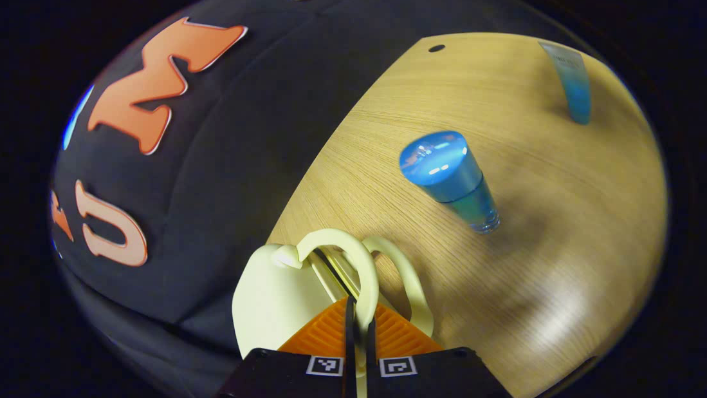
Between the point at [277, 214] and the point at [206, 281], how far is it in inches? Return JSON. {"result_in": 15.2}
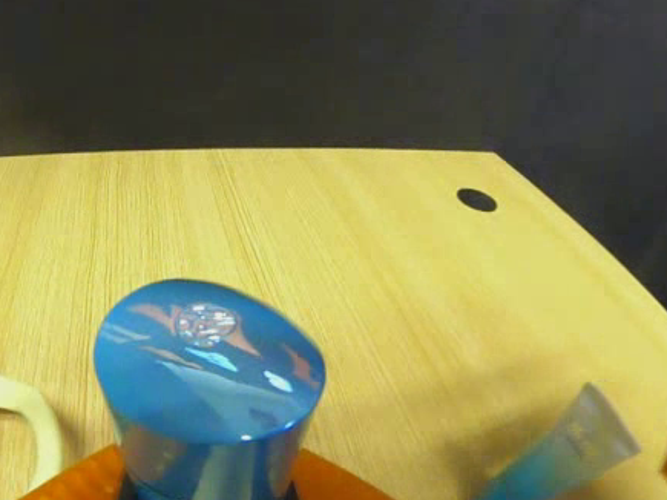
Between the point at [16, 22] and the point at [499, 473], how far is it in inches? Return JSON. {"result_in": 23.3}
